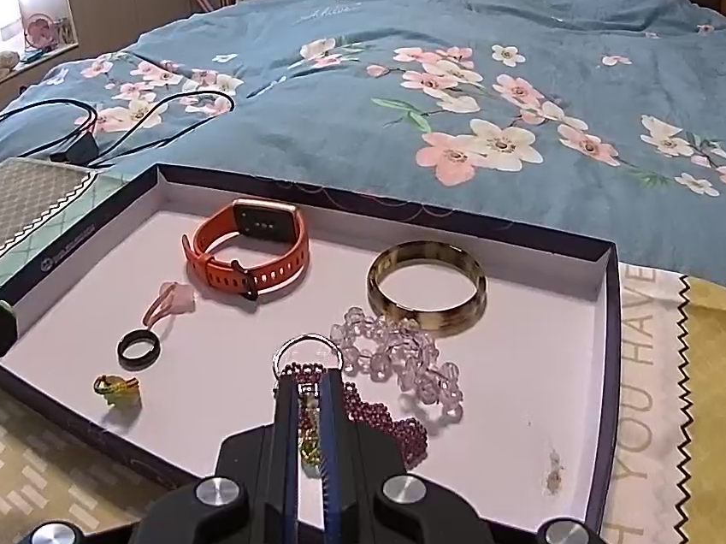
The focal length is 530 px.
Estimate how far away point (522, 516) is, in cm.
16.7
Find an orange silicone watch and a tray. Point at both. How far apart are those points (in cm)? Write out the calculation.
Orange silicone watch: pixel (250, 219), depth: about 31.1 cm
Tray: pixel (531, 446), depth: about 19.0 cm
Gap across the image: about 15.9 cm
Depth gap = 31.1 - 19.0 = 12.1 cm
Straight-line distance = sqrt(gap across the image^2 + depth gap^2) = sqrt(15.9^2 + 12.1^2) = 20.0 cm
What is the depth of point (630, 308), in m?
0.241
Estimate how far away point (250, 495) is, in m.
0.081
